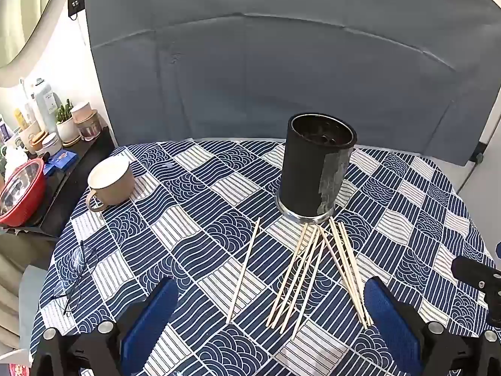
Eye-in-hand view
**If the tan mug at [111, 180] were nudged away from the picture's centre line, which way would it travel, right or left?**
left

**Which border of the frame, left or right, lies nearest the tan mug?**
left

